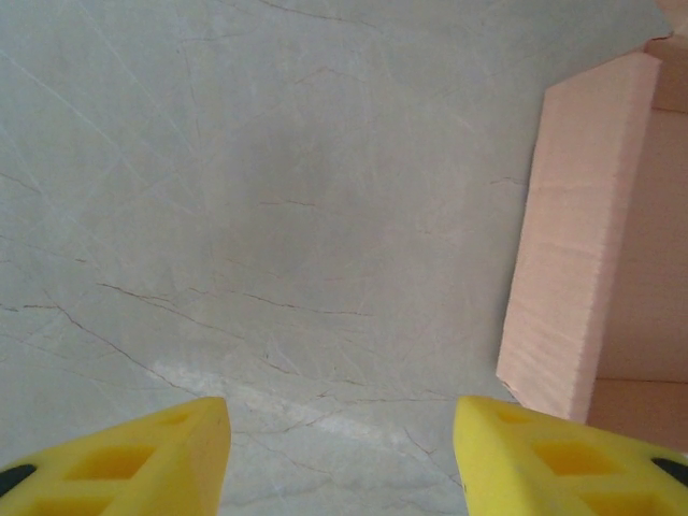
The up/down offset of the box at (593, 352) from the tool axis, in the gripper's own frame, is 0.4 centimeters up.
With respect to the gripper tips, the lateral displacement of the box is 6.5 centimeters right.
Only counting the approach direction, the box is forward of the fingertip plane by 1.7 centimeters.
